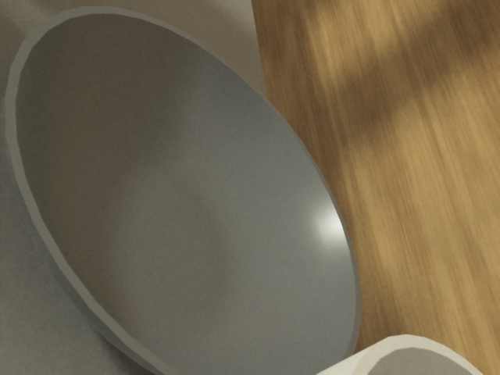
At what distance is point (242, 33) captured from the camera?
0.39m

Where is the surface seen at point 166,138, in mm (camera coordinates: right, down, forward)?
(-31, -18, 287)

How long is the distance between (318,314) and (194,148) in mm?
77

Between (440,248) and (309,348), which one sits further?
(440,248)

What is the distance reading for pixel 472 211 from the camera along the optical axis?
1.714ft

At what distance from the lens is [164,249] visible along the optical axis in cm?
25.8

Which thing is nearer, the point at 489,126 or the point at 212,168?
the point at 212,168

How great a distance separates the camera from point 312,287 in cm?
28.0

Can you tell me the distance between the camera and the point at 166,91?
28.7 cm

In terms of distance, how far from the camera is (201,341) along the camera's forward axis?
24.6 cm

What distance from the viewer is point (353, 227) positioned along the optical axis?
0.60 m

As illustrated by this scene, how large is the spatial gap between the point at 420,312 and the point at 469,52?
7.79 inches

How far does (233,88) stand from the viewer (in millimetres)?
298

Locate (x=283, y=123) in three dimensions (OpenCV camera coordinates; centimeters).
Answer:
(1.3, -2.5, 30.2)

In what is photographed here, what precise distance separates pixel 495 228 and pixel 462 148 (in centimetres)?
7.1

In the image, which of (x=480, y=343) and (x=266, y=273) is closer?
(x=266, y=273)

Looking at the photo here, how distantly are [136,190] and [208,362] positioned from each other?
6.4 cm
